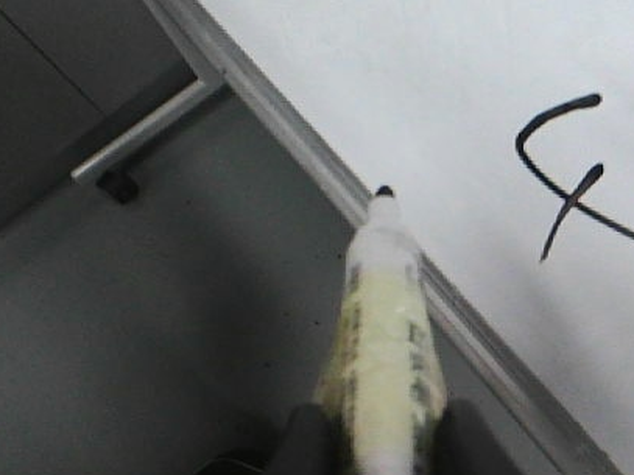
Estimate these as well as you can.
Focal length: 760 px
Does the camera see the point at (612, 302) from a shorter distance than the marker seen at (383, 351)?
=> no
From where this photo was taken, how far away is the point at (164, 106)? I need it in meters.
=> 1.437 meters
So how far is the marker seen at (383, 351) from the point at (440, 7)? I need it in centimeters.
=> 20.9 centimeters
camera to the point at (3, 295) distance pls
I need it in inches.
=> 57.0 inches
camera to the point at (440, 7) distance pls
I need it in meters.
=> 0.290 meters
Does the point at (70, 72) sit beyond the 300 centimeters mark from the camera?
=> no
